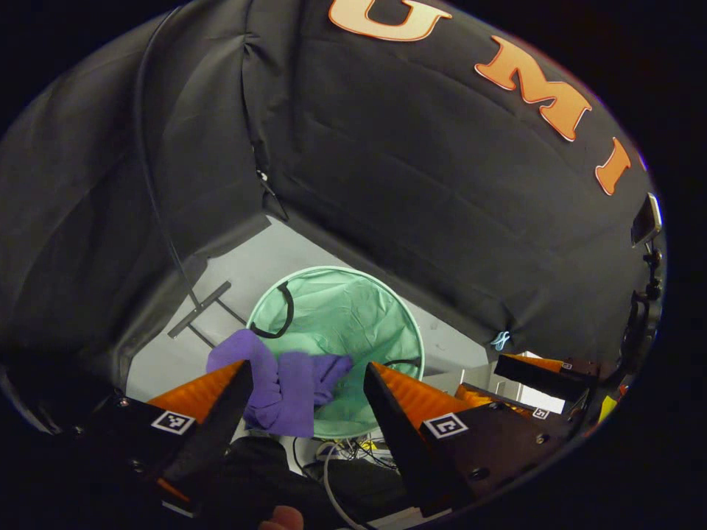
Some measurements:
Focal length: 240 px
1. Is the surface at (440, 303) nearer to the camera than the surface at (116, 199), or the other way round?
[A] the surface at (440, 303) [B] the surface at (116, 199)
[B]
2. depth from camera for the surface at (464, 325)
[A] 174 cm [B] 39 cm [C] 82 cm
[C]
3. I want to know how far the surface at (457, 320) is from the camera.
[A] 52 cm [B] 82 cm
[B]
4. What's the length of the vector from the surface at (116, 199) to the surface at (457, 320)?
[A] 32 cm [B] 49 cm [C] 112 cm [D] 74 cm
[C]
